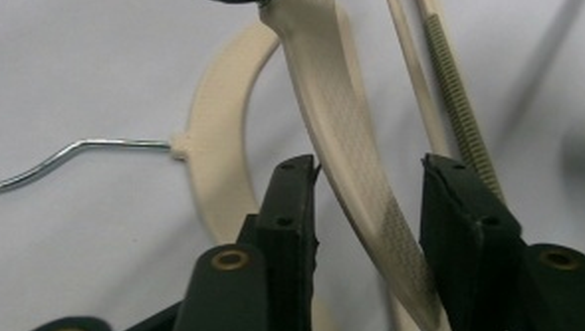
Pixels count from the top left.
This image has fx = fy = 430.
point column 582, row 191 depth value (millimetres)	192
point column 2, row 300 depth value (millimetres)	117
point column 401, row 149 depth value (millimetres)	174
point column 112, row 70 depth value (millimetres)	154
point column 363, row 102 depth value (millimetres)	179
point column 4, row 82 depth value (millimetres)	142
